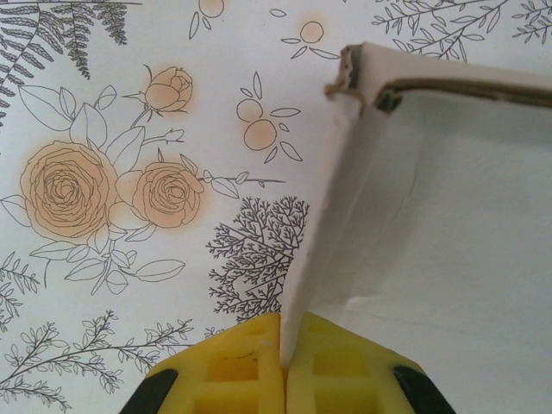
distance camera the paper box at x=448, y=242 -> About 11.9 cm
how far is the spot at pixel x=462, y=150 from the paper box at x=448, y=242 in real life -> About 3.2 cm
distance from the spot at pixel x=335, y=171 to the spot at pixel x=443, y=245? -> About 4.7 cm
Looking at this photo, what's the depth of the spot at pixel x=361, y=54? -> About 12.1 cm
